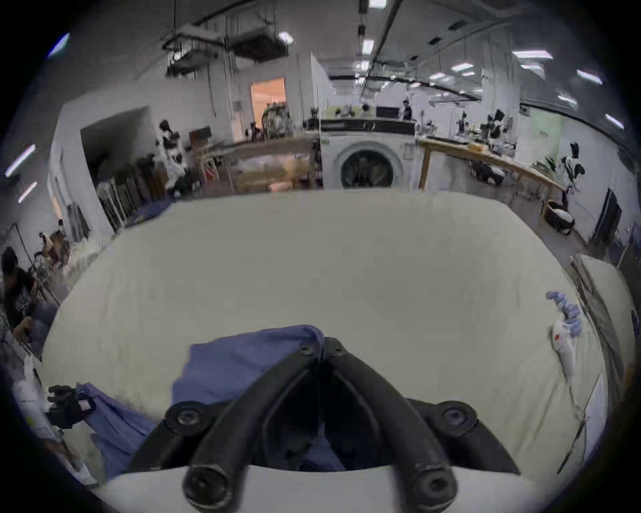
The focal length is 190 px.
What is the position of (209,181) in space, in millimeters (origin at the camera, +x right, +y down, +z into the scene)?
(-2336, -1571, 3364)

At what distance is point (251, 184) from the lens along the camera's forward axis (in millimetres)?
1335

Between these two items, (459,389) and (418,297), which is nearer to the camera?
(459,389)

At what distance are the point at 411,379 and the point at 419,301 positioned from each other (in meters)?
0.140

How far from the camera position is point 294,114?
15.236 ft

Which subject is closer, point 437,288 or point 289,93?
point 437,288

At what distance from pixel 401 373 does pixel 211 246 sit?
0.531m

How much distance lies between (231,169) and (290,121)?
692 millimetres

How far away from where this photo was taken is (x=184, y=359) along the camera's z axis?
0.784ft

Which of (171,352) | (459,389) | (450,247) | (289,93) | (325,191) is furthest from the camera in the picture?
(289,93)

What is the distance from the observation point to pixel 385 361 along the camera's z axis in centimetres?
23.3

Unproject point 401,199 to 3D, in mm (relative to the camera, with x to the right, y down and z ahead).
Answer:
(288, -204, 618)

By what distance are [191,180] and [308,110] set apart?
3.941 metres

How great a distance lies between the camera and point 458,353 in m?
0.216

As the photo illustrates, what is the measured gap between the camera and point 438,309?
0.282 metres

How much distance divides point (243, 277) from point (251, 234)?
6.54 inches

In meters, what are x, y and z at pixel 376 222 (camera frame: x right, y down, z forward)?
(0.154, -0.094, 0.505)

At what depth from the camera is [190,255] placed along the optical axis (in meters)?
0.457

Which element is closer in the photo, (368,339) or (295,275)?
(368,339)

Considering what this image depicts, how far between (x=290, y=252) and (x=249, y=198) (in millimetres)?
454

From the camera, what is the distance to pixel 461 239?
0.420 metres

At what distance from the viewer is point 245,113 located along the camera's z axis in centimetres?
459.3

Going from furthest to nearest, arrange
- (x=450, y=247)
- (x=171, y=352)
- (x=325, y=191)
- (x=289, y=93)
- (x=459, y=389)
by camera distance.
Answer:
(x=289, y=93) > (x=325, y=191) > (x=450, y=247) > (x=171, y=352) > (x=459, y=389)
